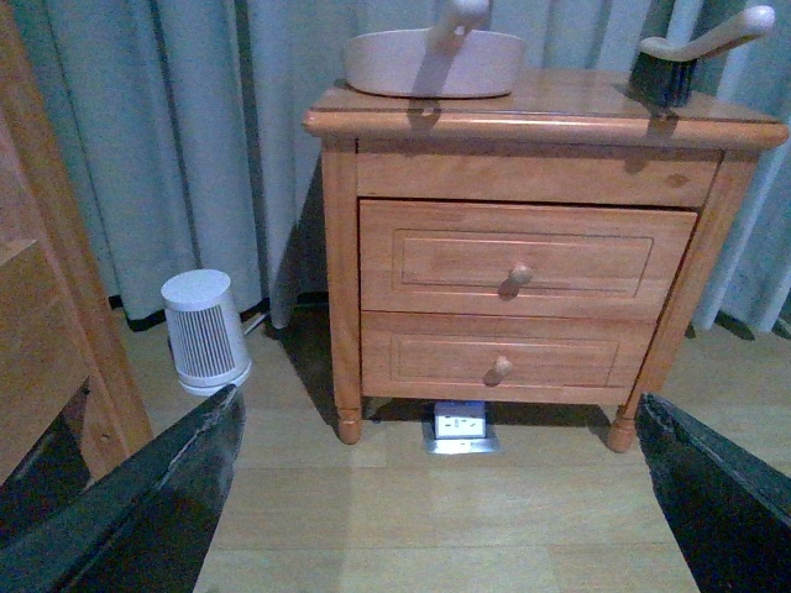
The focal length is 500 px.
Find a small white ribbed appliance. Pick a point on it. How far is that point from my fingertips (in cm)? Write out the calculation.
Where the fingertips would meet: at (438, 407), depth ≈ 10.2 cm
Small white ribbed appliance: at (205, 331), depth ≈ 77.6 cm
Forward = object depth - fingertip depth = 77.6 - 10.2 = 67.4 cm
Right of the fingertips ≈ -30.7 cm
Down from the fingertips ≈ 2.3 cm
Distance = sqrt(forward^2 + right^2 + down^2) = sqrt(67.4^2 + (-30.7)^2 + 2.3^2) = 74.1 cm
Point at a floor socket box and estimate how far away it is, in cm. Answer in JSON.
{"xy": [461, 429], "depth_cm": 76.5}
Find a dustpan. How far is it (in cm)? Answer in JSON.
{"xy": [433, 63], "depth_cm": 53.0}
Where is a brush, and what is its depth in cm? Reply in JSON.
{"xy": [692, 56], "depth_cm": 50.3}
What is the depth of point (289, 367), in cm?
94.1
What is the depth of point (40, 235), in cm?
44.9
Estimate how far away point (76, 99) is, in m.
0.754
